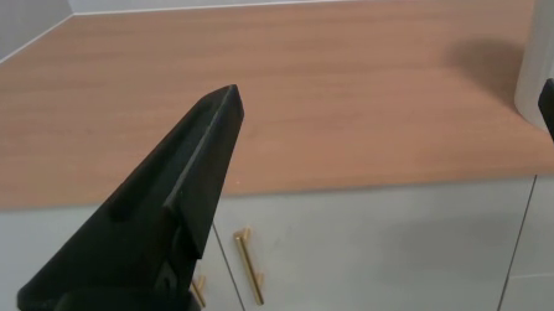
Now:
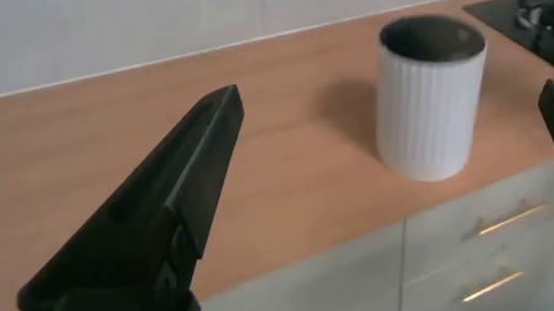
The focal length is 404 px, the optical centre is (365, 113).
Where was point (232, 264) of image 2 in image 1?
[332, 166]
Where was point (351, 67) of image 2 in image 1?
[497, 30]
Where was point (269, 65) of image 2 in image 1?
[410, 17]
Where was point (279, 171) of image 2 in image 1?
[400, 100]
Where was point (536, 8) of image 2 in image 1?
out of view
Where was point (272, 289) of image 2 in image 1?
[366, 210]
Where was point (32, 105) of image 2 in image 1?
[197, 18]
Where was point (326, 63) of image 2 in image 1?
[470, 23]
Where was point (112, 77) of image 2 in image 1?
[264, 8]
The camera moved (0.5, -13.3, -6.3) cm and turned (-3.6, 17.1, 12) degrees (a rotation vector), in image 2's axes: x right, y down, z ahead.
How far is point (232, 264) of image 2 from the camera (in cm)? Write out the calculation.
Same point in image 1: (332, 166)
Lens distortion: small
Corrected for the turn = (332, 166) rotated by (3.6, -17.1, -12) degrees = (216, 162)
Parallax in y = 162 - 264 = -102 px
Pixels from centre = 162 - 113 = 49 px
Depth = (focal length × move down - pixels from centre × move ahead) / parallax = (404 × (-13.3) - 49 × (-6.3)) / (-102) = (-5373.2 - (-308.7)) / (-102) = -5064.5 / (-102) = 49.7 cm
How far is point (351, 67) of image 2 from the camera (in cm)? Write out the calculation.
Same point in image 1: (497, 30)
Lens distortion: small
Corrected for the turn = (497, 30) rotated by (3.6, -17.1, -12) degrees = (352, -5)
Parallax in y = -5 - 67 = -72 px
Pixels from centre = -5 - 113 = -118 px
Depth = (focal length × move down - pixels from centre × move ahead) / parallax = (404 × (-13.3) - (-118) × (-6.3)) / (-72) = (-5373.2 - 743.4) / (-72) = -6116.6 / (-72) = 85.0 cm
